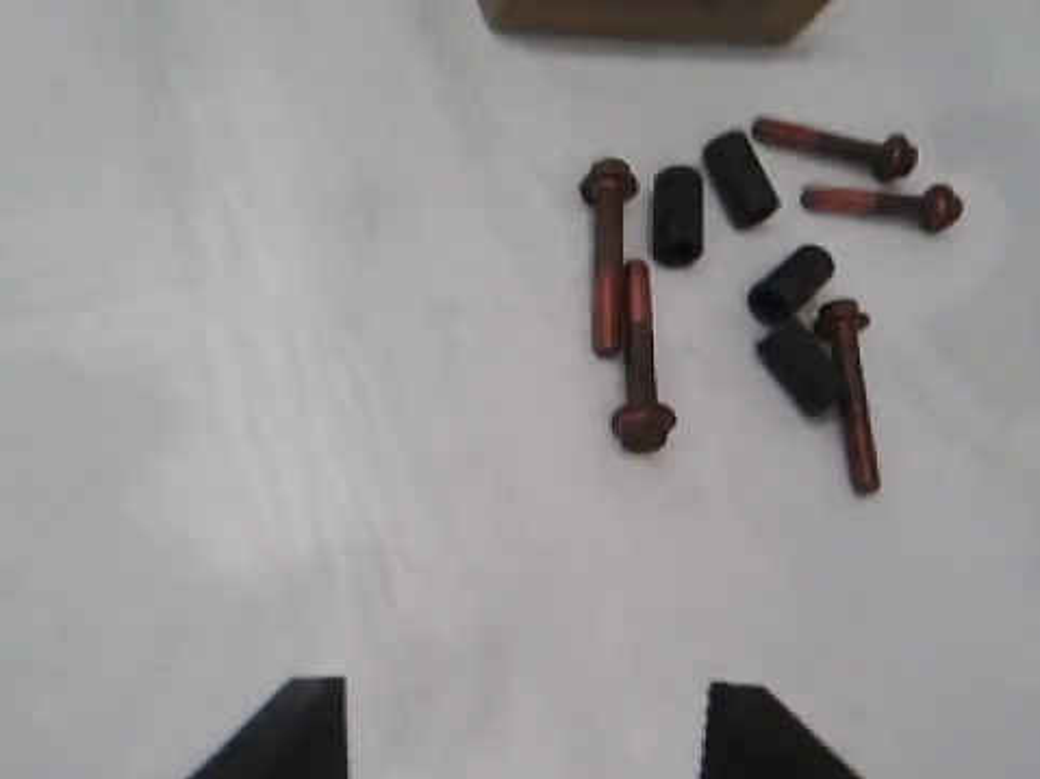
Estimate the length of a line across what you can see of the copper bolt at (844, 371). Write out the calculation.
True size ≈ 7.0 cm
Opposite edges: (840, 300), (853, 488)
Size in pixels = sqrt((853 - 840)^2 + (488 - 300)^2) = 188 px
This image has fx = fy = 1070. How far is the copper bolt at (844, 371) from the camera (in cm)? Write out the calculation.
Distance from the camera = focal length * true size / size in pixels = 1070 * 7.0 / 188 = 39.8 cm
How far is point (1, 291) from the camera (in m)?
0.28
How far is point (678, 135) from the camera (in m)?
0.41
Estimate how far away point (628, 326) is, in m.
0.36
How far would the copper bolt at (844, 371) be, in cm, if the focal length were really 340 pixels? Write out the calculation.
Distance from the camera = focal length * true size / size in pixels = 340 * 7.0 / 188 = 12.7 cm
